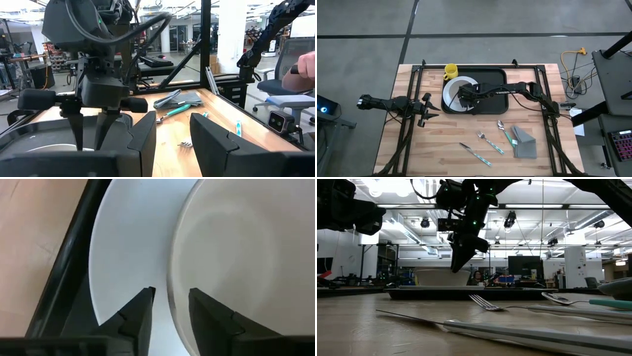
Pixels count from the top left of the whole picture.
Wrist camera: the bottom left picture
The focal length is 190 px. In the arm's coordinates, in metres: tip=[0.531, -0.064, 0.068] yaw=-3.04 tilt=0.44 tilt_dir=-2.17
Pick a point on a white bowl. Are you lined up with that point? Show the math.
White bowl: at (264, 253)
Where the gripper would land: (175, 299)
Error right in the picture ≈ 0.110 m
Error up in the picture ≈ 0.028 m
Picture right, in the arm's axes = (cos(yaw), sin(yaw)) = (cos(-3.04), sin(-3.04)) = (-0.995, -0.101)
Picture up, in the arm's axes = (-sin(yaw), cos(yaw)) = (0.101, -0.995)
Move = error right * picture right + error up * picture up = 0.110 * (-0.995, -0.101) + 0.028 * (0.101, -0.995) = (-0.107, -0.039) m
New position = tip + move = (0.531, -0.064) + (-0.107, -0.039) = (0.424, -0.103) m
Length of the move = sqrt((-0.107)^2 + (-0.039)^2) = 0.114 m
Lined up (within 0.02 m)? 0.114 >= 0.02, so no
